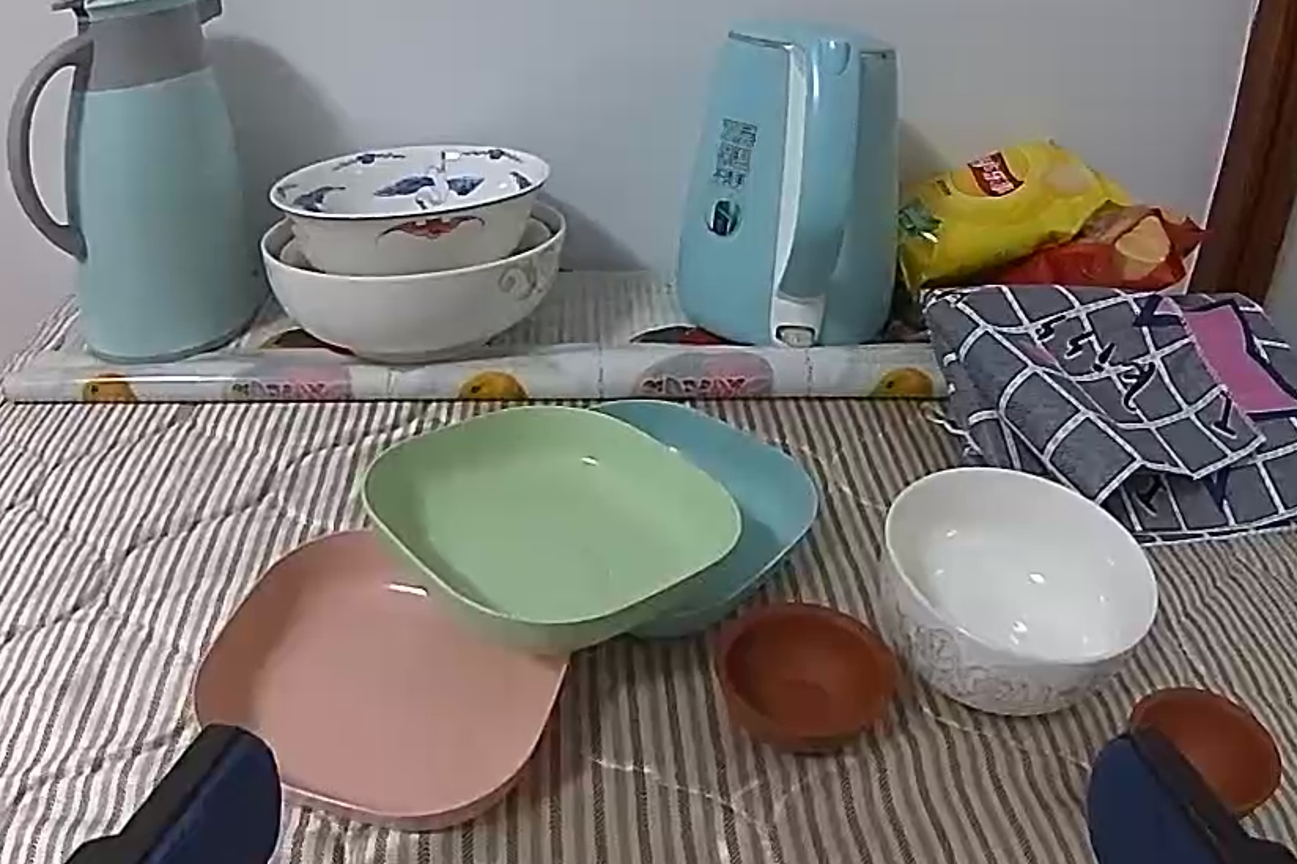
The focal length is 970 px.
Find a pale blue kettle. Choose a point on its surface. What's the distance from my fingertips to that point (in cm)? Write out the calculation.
Where the fingertips would meet: pixel (685, 712), depth: about 13.1 cm
Pale blue kettle: pixel (790, 186), depth: about 55.3 cm
Ahead = object depth - fingertip depth = 55.3 - 13.1 = 42.2 cm
Right of the fingertips: about 6.1 cm
Down from the fingertips: about -19.6 cm
Distance = sqrt(ahead^2 + right^2 + down^2) = sqrt(42.2^2 + 6.1^2 + (-19.6)^2) = 46.9 cm
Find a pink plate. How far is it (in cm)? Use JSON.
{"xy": [384, 705], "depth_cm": 36.5}
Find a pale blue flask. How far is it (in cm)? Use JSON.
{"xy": [153, 186], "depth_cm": 51.6}
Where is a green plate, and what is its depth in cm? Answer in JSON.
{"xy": [550, 521], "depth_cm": 43.1}
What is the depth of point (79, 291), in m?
0.547
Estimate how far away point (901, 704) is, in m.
0.396
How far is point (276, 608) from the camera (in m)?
0.388
